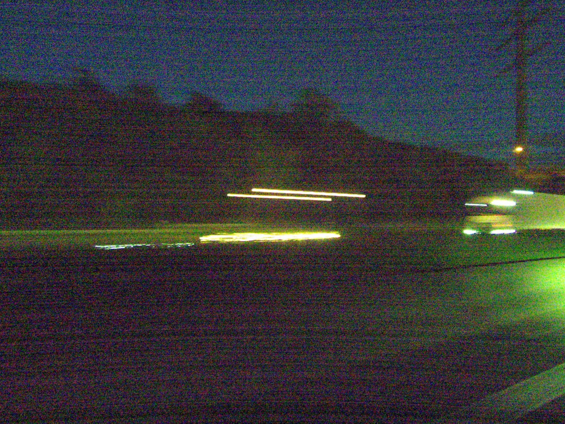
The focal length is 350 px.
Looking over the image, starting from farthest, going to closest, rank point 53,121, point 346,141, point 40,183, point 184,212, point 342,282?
point 346,141, point 53,121, point 184,212, point 40,183, point 342,282

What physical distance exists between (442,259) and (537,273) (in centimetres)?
222

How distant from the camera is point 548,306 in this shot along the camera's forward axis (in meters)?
5.54

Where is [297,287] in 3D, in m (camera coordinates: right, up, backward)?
(0.15, -0.70, -3.34)

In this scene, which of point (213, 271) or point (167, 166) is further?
point (167, 166)

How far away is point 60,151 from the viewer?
27.7 m

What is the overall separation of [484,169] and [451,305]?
77581 mm

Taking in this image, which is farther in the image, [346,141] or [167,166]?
[346,141]

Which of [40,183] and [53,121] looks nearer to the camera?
[40,183]

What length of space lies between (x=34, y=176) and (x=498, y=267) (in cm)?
2363

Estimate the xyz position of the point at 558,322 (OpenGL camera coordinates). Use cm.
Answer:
(396, -152, -500)

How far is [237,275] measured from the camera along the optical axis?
3193mm

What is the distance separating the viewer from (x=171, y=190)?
991 inches

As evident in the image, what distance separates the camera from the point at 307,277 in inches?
138

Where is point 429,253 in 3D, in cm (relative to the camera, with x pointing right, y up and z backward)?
(192, -52, -456)

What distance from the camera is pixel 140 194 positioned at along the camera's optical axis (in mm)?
23565

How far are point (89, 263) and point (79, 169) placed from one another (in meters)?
24.5

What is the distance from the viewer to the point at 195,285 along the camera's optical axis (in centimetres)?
304

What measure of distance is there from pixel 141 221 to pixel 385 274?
2261 centimetres

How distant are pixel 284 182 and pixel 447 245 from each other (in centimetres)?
2555

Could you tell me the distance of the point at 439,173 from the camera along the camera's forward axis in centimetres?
5768

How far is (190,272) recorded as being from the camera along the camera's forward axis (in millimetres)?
3072

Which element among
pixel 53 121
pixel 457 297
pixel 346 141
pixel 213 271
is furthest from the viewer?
pixel 346 141
